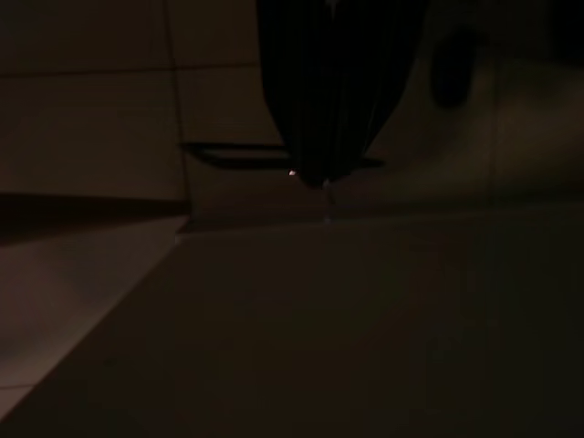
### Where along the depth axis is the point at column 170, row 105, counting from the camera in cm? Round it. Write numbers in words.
Sixty-two centimetres

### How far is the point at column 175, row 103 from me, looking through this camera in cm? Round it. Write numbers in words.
Sixty-two centimetres

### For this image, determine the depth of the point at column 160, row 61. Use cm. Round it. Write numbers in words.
Sixty centimetres

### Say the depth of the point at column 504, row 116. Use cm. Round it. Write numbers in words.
Sixty-six centimetres

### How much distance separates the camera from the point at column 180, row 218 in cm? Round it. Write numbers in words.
Sixty-one centimetres

